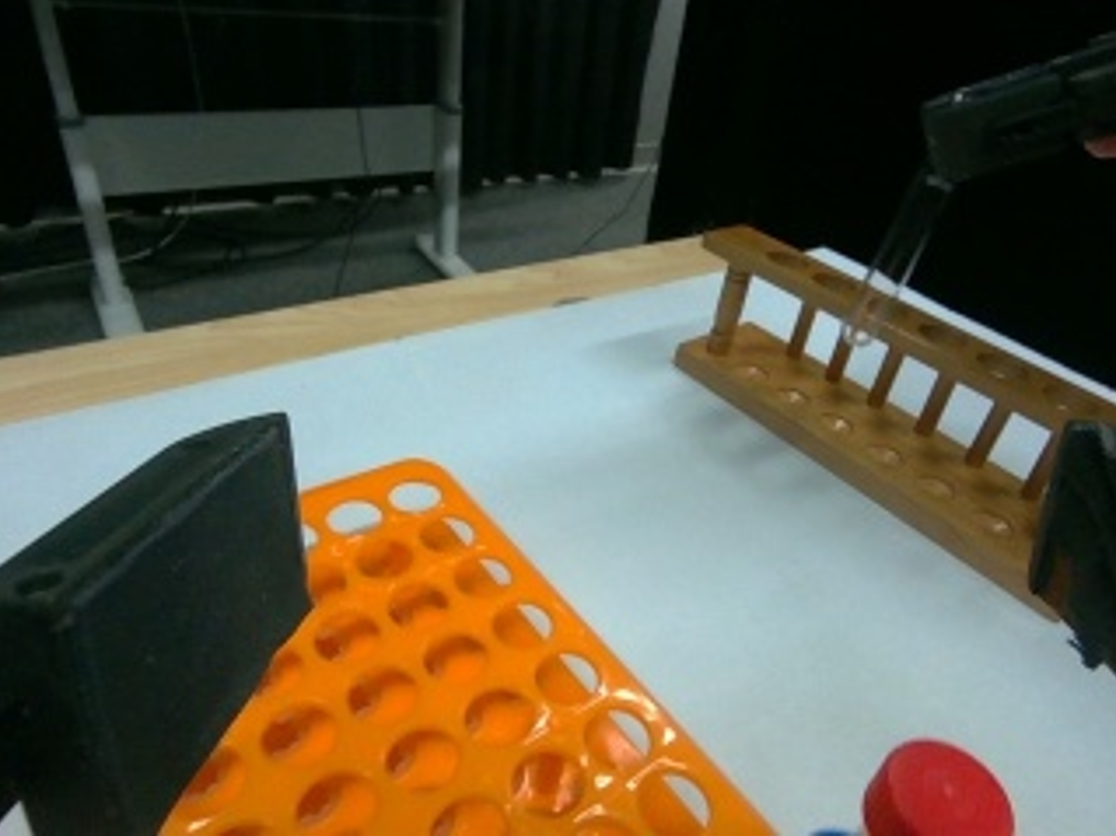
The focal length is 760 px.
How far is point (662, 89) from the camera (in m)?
2.72
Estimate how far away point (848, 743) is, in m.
0.26
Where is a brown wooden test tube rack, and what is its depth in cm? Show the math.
Position in the image: (932, 477)
Edge pixels: (870, 495), (953, 329)
Span in the image = sqrt((953 - 870)**2 + (495 - 329)**2) = 186 px
Real span ~ 8.9 cm
Depth = focal length * real span / span in the image = 760 * 8.9 / 186 = 36.4 cm
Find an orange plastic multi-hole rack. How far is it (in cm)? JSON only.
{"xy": [449, 718], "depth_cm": 19.8}
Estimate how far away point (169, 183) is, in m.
1.54
